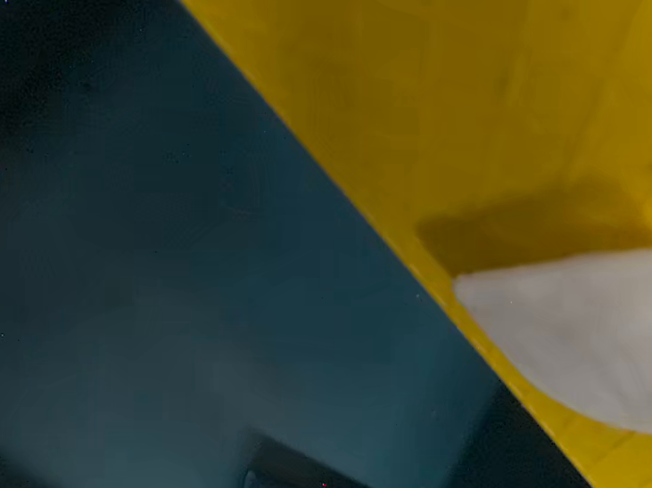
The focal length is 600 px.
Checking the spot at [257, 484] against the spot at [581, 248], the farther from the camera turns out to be the spot at [257, 484].
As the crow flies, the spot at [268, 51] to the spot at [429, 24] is 2.5 centimeters.
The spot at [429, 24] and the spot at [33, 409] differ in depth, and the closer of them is the spot at [429, 24].
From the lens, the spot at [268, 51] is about 8.7 centimeters away.
